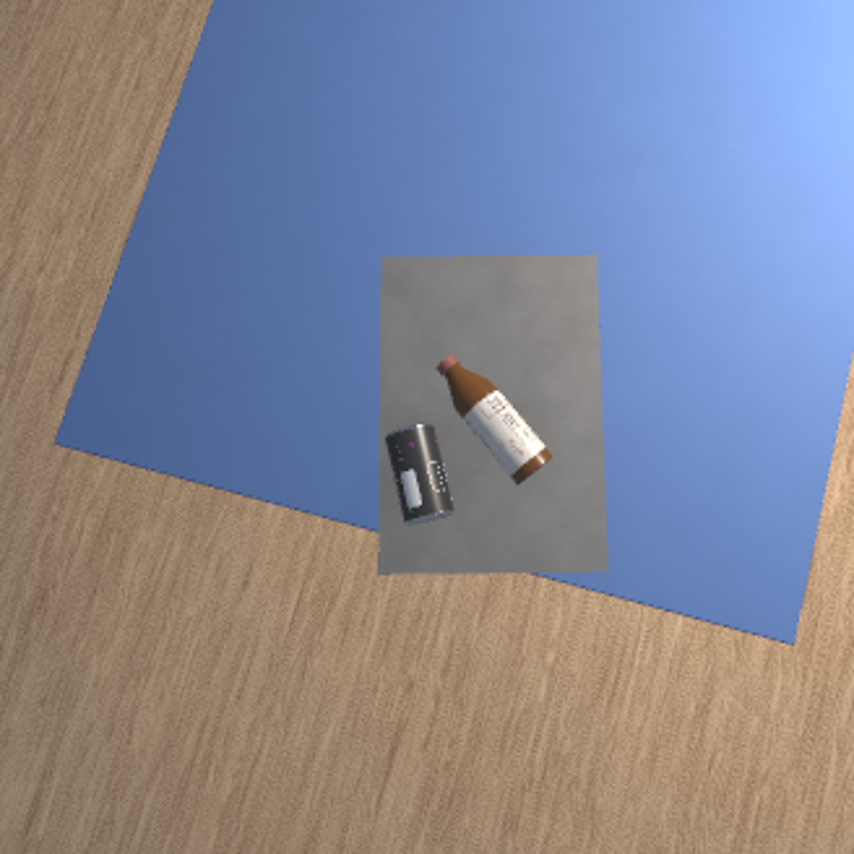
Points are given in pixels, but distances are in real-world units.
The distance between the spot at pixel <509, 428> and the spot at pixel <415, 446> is 0.122 m.
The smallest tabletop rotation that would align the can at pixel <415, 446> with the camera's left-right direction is 77 deg.
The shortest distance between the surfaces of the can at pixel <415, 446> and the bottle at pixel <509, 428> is 0.036 m.
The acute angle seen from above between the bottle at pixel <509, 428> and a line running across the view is 51 deg.
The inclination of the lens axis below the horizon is 80 deg.
